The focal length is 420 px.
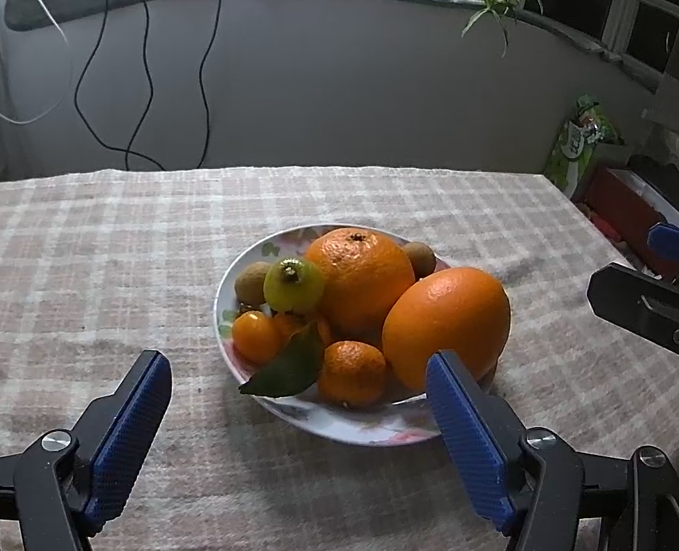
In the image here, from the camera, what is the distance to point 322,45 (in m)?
0.607

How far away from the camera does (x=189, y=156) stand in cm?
67.3

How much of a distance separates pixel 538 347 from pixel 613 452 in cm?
10.7

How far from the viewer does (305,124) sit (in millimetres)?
698

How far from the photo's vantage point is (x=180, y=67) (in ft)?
1.800

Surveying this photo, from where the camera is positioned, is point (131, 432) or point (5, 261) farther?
point (5, 261)

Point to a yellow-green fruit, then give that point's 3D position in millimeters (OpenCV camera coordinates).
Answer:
[294, 283], at (-24, 4, 222)

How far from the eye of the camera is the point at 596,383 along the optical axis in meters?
0.283

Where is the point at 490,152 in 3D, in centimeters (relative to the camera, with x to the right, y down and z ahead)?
(34.7, -27.2, 87.8)

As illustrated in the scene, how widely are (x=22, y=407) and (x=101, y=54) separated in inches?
20.79

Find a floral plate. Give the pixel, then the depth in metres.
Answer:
[347, 421], 0.211 metres

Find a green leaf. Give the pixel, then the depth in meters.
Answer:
[286, 372], 0.204 meters

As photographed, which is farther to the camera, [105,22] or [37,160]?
[37,160]

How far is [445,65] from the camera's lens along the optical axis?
2.270 feet

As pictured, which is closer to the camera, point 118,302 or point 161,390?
point 161,390

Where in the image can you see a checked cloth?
(33, 304)

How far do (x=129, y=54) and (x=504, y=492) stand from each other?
0.659 m

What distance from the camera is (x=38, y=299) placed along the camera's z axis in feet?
0.813

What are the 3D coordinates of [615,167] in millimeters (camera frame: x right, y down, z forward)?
(711, -255, 870)

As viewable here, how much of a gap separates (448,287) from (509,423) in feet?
0.440

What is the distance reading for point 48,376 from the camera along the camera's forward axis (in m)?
0.209
